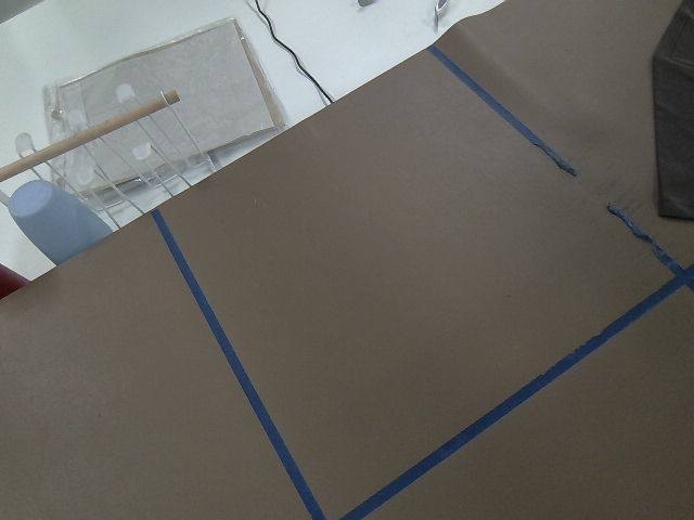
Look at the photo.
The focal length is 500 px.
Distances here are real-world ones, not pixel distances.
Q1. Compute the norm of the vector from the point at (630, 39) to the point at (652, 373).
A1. Approximately 41.0 cm

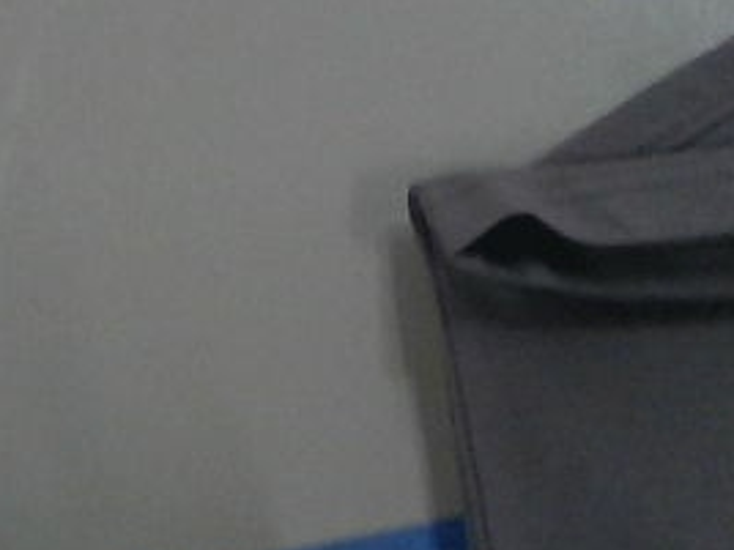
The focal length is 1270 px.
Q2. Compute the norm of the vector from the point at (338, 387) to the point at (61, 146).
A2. Approximately 8.1 cm

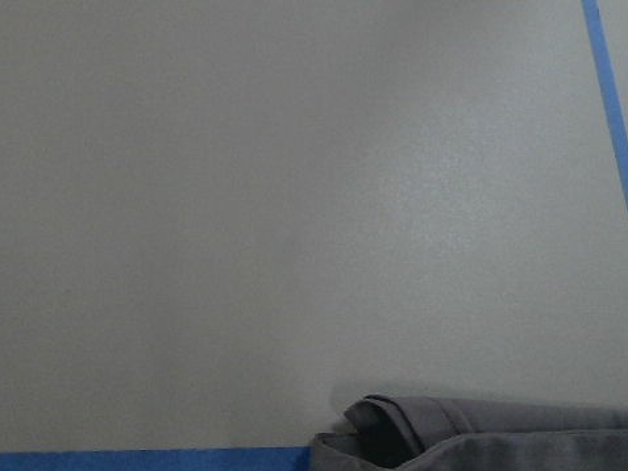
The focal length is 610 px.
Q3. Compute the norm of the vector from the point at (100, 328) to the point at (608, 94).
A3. Approximately 28.1 cm

